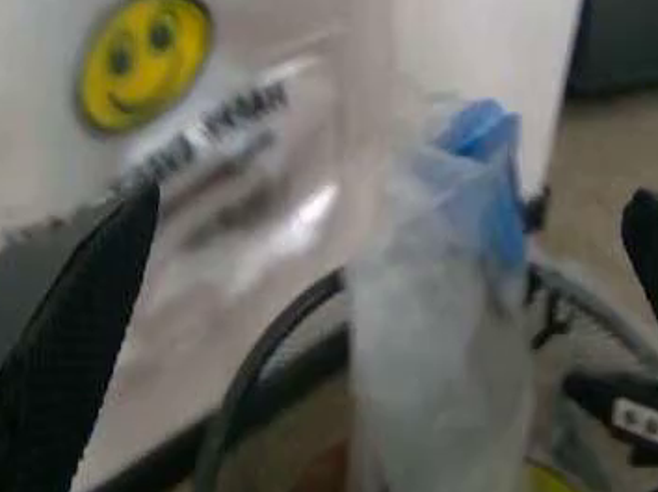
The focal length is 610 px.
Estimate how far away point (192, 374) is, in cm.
55.3
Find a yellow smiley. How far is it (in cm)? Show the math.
Pixel: (147, 47)
Edges: (95, 28), (186, 89)
Size in pixels = √((186 - 95)² + (89 - 28)²) = 110 px
Physical size ≈ 7.2 cm
Distance from the camera = focal length · physical size / size in pixels = 610 · 7.2 / 110 = 39.9 cm
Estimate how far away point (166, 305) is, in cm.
43.3
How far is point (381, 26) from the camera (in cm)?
49.6
